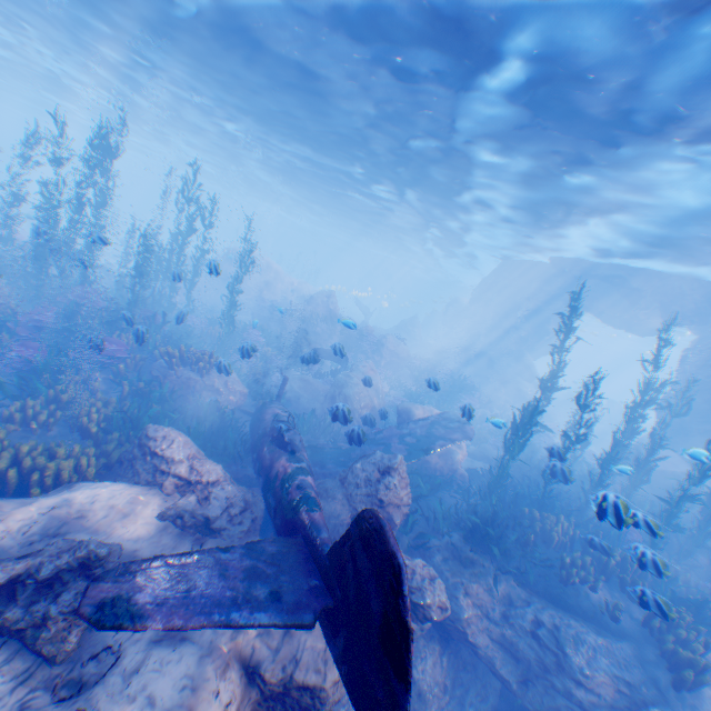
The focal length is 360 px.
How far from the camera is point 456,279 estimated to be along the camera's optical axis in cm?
6197

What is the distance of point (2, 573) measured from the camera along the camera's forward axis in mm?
4000

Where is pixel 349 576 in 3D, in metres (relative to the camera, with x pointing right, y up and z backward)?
(-0.07, -2.44, -3.94)

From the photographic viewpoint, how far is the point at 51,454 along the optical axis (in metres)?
7.25

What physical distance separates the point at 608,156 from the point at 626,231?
24.0 feet

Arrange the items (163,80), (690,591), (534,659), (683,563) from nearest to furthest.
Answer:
(534,659), (690,591), (683,563), (163,80)

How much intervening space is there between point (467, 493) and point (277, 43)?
16894mm

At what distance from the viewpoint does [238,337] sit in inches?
810

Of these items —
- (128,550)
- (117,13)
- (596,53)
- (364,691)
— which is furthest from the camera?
(117,13)

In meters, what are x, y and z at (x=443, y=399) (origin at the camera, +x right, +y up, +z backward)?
(5.79, -2.88, -23.30)

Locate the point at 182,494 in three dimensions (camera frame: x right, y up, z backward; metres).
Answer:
(-3.41, -2.75, -7.01)

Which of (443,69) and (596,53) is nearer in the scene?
(596,53)

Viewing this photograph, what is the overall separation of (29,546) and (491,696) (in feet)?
32.8

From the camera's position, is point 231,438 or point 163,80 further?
point 163,80

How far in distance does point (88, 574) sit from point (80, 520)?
1445 mm

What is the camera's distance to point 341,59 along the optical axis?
12.3m

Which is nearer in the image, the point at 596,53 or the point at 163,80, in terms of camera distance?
the point at 596,53

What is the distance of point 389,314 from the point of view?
235ft

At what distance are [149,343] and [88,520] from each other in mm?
8265

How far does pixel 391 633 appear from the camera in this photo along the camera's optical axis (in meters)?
3.07

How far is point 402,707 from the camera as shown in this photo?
281 cm

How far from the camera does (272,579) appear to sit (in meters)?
4.27

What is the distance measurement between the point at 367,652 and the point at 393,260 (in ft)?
224
